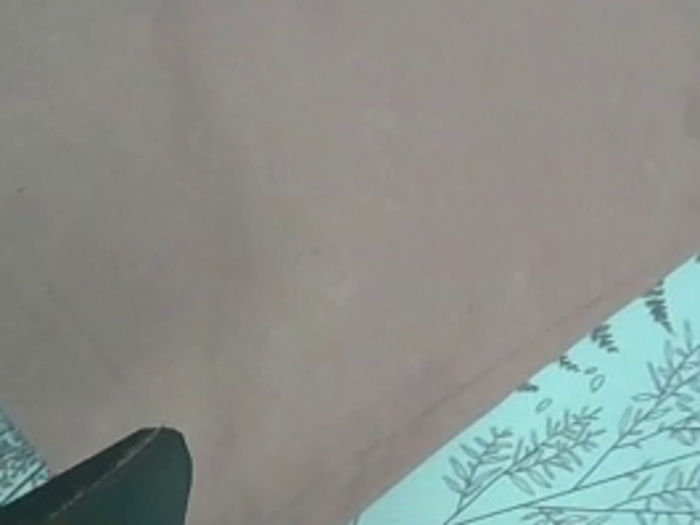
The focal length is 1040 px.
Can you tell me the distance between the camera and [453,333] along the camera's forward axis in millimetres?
274

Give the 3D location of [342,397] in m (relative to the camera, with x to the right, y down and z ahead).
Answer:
(-0.002, 0.035, 0.270)

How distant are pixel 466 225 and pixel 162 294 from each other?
0.08 m

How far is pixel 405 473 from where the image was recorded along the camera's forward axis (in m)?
0.28

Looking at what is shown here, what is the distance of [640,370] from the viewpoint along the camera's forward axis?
0.945ft

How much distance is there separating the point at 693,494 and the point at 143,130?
18.8cm

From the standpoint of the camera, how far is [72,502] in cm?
11.4

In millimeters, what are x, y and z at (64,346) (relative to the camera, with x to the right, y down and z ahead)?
(-67, 20, 253)

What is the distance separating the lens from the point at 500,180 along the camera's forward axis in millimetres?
269

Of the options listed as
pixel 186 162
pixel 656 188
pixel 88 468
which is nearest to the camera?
pixel 88 468

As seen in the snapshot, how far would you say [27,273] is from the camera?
0.25m

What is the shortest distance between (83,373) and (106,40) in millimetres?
78

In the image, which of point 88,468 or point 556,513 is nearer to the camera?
point 88,468

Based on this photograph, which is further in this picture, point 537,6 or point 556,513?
point 556,513

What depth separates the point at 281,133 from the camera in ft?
0.84

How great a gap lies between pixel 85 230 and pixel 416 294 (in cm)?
8.3

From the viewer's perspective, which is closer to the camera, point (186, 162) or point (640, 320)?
point (186, 162)

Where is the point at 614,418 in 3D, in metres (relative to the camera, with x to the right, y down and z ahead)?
(0.076, 0.045, 0.289)

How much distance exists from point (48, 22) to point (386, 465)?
137mm

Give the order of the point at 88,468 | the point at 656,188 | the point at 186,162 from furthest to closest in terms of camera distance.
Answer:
the point at 656,188 → the point at 186,162 → the point at 88,468

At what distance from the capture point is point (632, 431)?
11.47 inches

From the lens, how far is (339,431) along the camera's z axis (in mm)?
272

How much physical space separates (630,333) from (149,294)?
13.1cm
